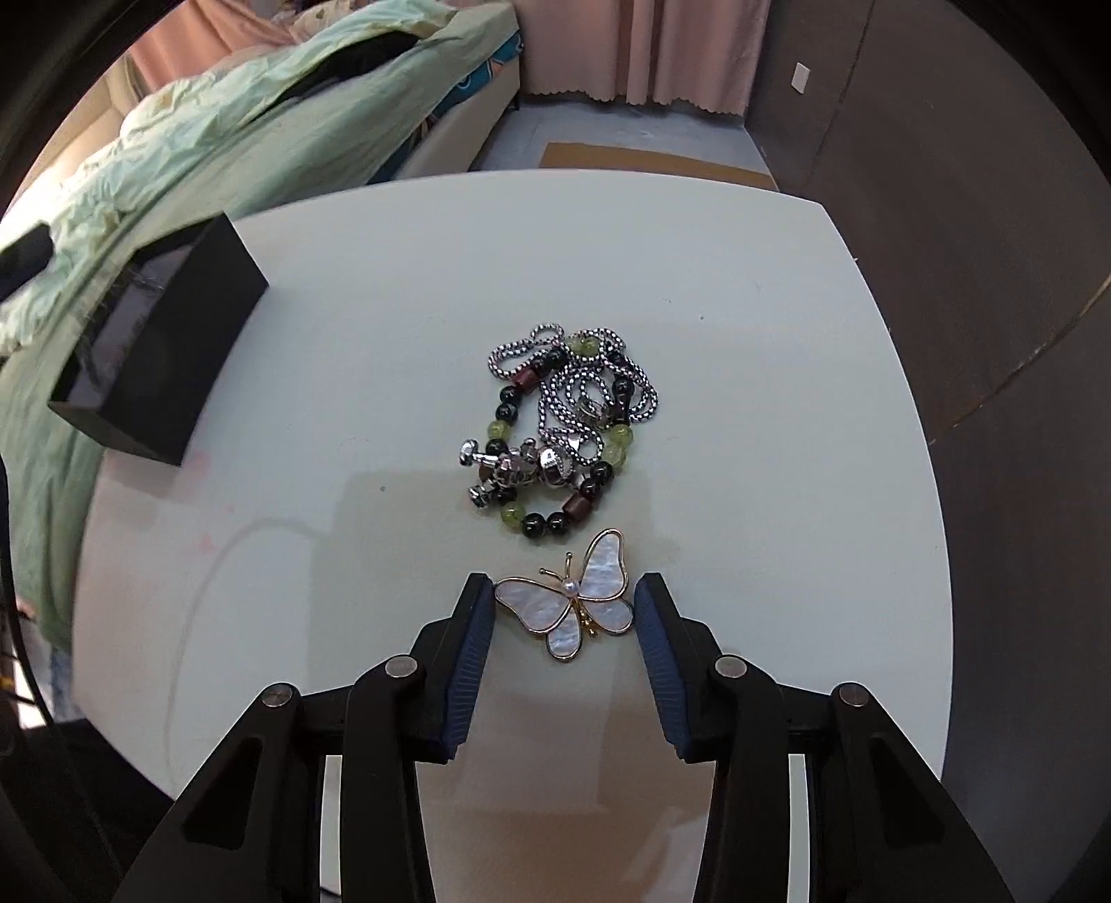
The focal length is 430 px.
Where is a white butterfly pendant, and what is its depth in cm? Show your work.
Pixel: (588, 603)
Edge pixels: (524, 625), (627, 576)
Size in the image = √((627 - 524)² + (625 - 576)²) = 114 px
Real size ≈ 3.4 cm
Distance from the camera = focal length · real size / size in the image = 430 · 3.4 / 114 = 12.8 cm
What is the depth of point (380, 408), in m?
0.153
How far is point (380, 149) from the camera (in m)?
0.416
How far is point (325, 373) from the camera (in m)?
0.160
